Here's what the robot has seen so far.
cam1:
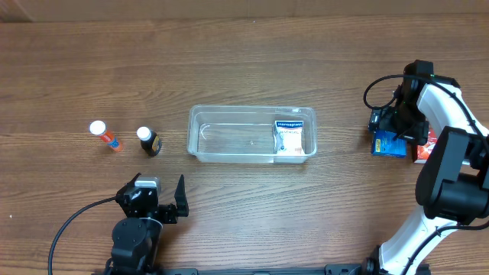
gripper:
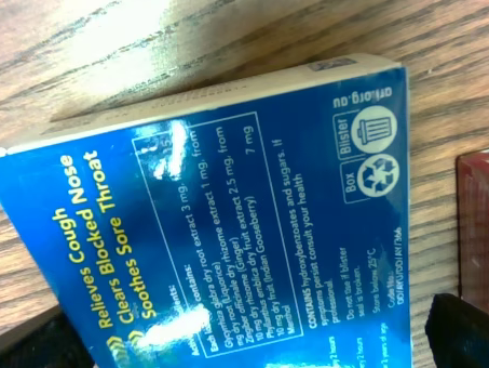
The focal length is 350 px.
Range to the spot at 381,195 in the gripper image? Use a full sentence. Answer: The spot at 381,195 in the gripper image has a depth from the camera of 2.7 inches.
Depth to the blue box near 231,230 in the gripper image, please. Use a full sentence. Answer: Looking through the camera, the blue box near 231,230 in the gripper image is about 2.8 inches away.
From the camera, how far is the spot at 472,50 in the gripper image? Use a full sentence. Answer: The spot at 472,50 in the gripper image is at a depth of 3.4 inches.
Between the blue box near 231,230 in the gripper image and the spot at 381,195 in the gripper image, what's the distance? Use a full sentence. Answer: A string stretched from the blue box near 231,230 in the gripper image to the spot at 381,195 in the gripper image would measure 1.2 inches.
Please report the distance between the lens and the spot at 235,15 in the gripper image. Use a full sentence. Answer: From the lens, the spot at 235,15 in the gripper image is about 3.3 inches away.
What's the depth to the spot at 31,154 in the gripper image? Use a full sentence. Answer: Relative to the camera, the spot at 31,154 in the gripper image sits at a depth of 2.5 inches.
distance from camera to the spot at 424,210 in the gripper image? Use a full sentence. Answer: The camera sees the spot at 424,210 in the gripper image at a depth of 4.1 inches.
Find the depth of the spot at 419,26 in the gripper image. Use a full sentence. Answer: The depth of the spot at 419,26 in the gripper image is 3.3 inches.
